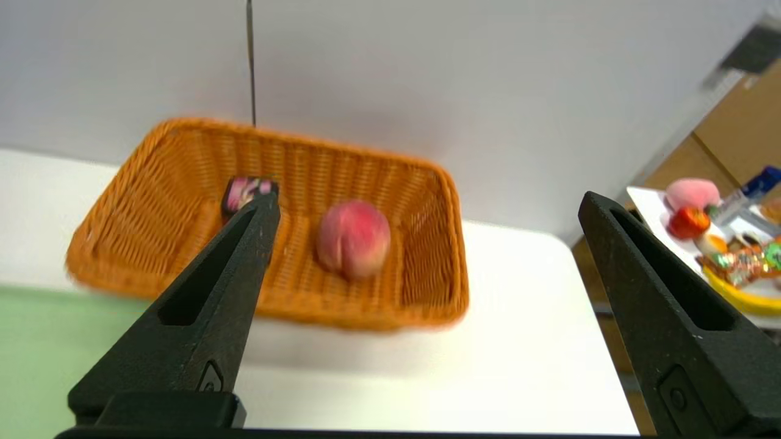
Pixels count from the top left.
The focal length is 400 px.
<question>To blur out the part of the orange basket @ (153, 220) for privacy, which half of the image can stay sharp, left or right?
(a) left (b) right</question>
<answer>b</answer>
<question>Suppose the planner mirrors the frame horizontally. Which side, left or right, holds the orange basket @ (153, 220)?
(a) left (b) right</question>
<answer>b</answer>
